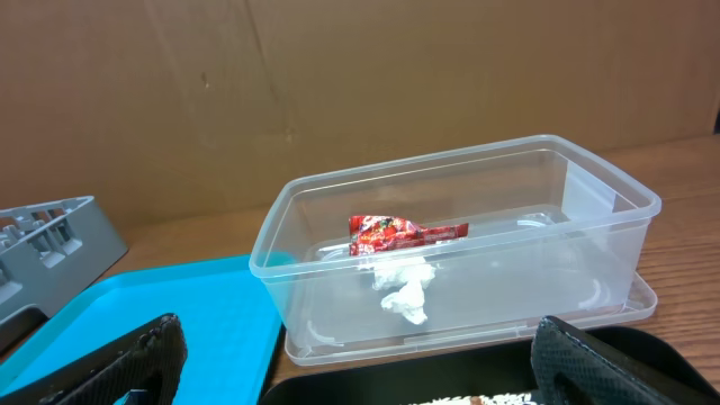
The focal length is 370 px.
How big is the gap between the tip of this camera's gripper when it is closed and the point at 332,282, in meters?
0.186

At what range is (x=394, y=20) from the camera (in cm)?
51.2

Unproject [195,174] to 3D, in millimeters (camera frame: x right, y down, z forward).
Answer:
(-285, -46, 641)

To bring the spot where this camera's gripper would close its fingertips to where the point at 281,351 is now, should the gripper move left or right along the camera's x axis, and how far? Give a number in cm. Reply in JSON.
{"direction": "left", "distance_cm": 7.0}

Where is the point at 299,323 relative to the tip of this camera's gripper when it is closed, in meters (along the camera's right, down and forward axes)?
(-0.048, 0.069, 0.213)

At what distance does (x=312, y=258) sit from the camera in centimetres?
45.0

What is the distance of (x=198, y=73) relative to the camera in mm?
560

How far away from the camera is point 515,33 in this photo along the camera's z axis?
20.13 inches

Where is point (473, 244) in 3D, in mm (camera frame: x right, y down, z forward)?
(82, 31, 259)

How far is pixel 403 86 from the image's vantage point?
0.552m

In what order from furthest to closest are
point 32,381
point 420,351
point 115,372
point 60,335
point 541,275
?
point 60,335, point 32,381, point 420,351, point 541,275, point 115,372

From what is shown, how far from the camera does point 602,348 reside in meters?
0.073

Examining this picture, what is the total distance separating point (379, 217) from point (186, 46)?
0.395 metres

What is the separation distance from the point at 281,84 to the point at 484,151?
1.060 feet

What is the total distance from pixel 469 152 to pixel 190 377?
364 millimetres

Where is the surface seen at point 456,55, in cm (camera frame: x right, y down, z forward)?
(14.4, -21.1, 52.9)

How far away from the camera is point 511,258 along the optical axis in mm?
268

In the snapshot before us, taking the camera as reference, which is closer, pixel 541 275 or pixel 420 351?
pixel 541 275

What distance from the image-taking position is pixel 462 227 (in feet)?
1.331

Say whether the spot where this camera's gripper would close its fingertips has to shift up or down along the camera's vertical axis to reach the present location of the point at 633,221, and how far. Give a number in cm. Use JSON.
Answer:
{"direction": "up", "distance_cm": 2.1}

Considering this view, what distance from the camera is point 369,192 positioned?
43.5 centimetres

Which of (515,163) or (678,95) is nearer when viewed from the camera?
(515,163)

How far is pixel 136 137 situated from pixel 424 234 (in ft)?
1.691

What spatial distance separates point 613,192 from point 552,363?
280 millimetres

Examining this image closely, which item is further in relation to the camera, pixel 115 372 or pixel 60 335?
pixel 60 335

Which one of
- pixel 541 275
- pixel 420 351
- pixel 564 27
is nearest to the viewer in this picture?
pixel 541 275

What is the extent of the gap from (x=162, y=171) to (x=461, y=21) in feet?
1.788
